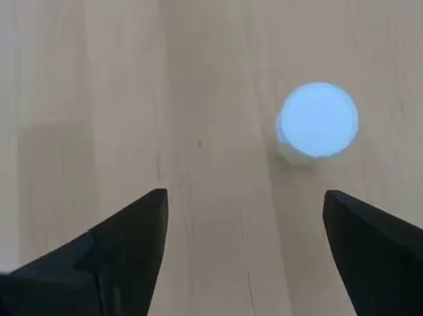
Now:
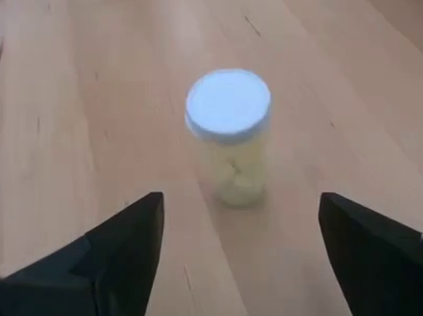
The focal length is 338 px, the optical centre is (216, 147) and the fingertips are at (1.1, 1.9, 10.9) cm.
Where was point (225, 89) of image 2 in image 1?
[317, 108]
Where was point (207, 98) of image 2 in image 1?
[299, 112]
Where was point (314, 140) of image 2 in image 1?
[377, 120]
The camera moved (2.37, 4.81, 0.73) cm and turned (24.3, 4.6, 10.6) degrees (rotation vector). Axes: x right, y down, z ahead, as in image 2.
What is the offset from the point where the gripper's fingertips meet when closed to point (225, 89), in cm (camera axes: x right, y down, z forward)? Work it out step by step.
In image 1: (317, 108)
Lens distortion: small
With the camera's turn undone = (317, 108) rotated by (-24.3, -4.6, -10.6) degrees = (295, 237)
Parallax in y = 237 − 89 = 148 px
Pixels from centre = 237 − 147 = 90 px
Depth = (focal length × move down − pixels from centre × move ahead) / parallax = (338 × 4.81 − 90 × 0.73) / 148 = (1625.78 − 65.7) / 148 = 1560.08 / 148 = 10.5 cm
Right of the camera = (x − centre x) × depth / focal length = (225 − 216) × 10.5 / 338 = 0.3 cm
Down from the camera = (y − centre y) × depth / focal length = (89 − 147) × 10.5 / 338 = -1.8 cm
Offset = (right, down, depth) − fingertips = (0.3, -1.8, 10.5) − (1.1, 1.9, 10.9) = (-0.8, -3.7, -0.4) cm
Would closing now pinch that exact spot? no
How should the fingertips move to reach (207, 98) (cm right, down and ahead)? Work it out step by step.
In image 1: (299, 112)
Lens distortion: small
With the camera's turn undone = (299, 112) rotated by (-24.3, -4.6, -10.6) degrees = (279, 245)
Parallax in y = 245 − 98 = 147 px
Pixels from centre = 245 − 147 = 98 px
Depth = (focal length × move down − pixels from centre × move ahead) / parallax = (338 × 4.81 − 98 × 0.73) / 147 = (1625.78 − 71.54) / 147 = 1554.24 / 147 = 10.6 cm
Right of the camera = (x − centre x) × depth / focal length = (207 − 216) × 10.6 / 338 = -0.3 cm
Down from the camera = (y − centre y) × depth / focal length = (98 − 147) × 10.6 / 338 = -1.5 cm
Offset = (right, down, depth) − fingertips = (-0.3, -1.5, 10.6) − (1.1, 1.9, 10.9) = (-1.4, -3.4, -0.3) cm
Would closing now pinch that exact spot? no
